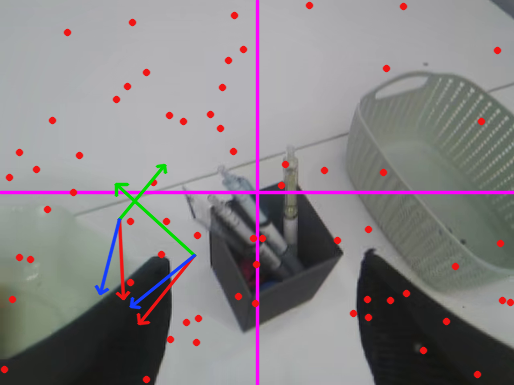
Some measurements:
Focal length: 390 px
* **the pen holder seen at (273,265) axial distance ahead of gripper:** 16.8 cm
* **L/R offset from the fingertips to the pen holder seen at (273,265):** 1.0 cm to the right
